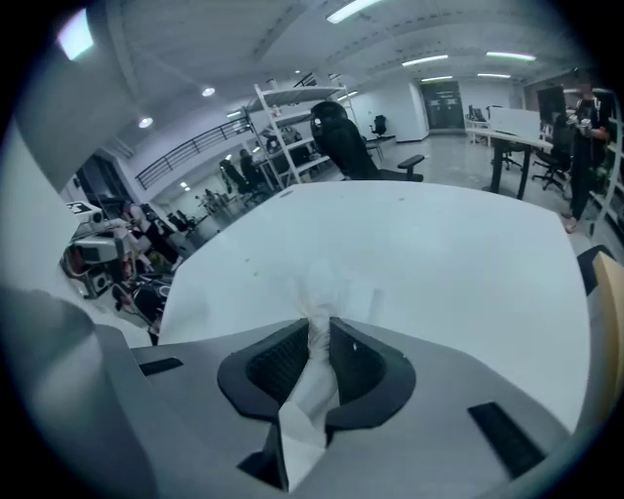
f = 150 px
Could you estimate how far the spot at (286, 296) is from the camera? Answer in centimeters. Around 14.9 centimeters.
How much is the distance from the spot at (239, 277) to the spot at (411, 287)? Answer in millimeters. Around 256 millimeters.
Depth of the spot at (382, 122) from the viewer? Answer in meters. Around 4.429 meters.
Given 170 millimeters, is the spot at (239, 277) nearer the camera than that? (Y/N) N.
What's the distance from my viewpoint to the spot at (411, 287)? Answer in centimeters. Around 13.1 centimeters.
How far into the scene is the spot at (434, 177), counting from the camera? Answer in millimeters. Around 1819 millimeters.
